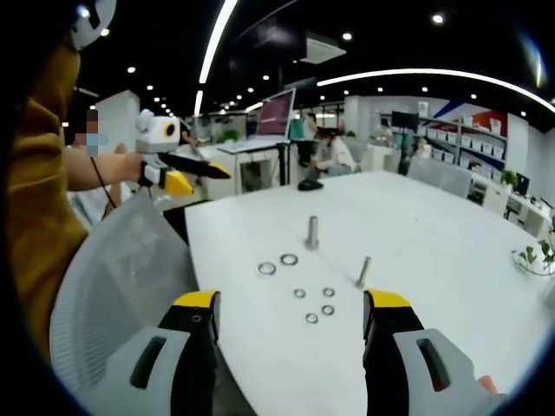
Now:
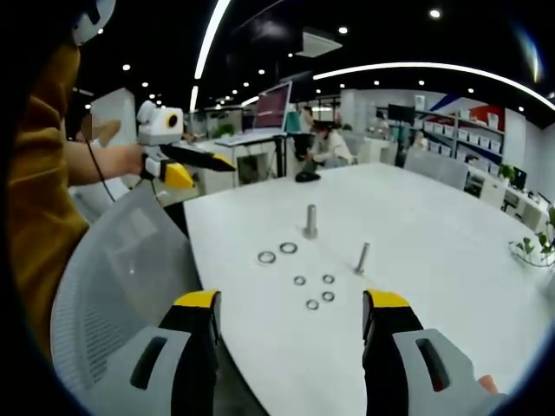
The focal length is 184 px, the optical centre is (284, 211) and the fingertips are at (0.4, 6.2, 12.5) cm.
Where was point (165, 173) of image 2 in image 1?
[164, 180]
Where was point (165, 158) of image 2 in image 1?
[164, 165]
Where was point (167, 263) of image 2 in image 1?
[167, 271]
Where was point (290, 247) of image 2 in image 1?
[290, 258]
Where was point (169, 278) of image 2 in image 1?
[169, 286]
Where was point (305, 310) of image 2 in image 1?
[304, 324]
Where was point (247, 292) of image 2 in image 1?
[246, 304]
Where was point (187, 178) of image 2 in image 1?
[187, 185]
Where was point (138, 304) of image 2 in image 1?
[137, 312]
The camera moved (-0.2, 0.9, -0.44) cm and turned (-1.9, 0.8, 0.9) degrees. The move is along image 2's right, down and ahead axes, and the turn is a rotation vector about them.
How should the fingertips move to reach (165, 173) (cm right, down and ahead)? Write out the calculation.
In image 1: (164, 180)
Lens distortion: too large to triangulate
Depth by eye ≈ 20.7 cm
Right of the camera ≈ -16.0 cm
Down from the camera ≈ -5.1 cm
Offset = (right, down, depth) - fingertips = (-16.0, -5.1, 20.7) - (0.4, 6.2, 12.5) = (-16.4, -11.3, 8.2) cm
Between the fingers? no
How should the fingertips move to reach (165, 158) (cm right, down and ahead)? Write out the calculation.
In image 1: (164, 165)
Lens distortion: too large to triangulate
Depth by eye ≈ 21.6 cm
Right of the camera ≈ -17.1 cm
Down from the camera ≈ -7.7 cm
Offset = (right, down, depth) - fingertips = (-17.1, -7.7, 21.6) - (0.4, 6.2, 12.5) = (-17.5, -13.9, 9.1) cm
Between the fingers? no
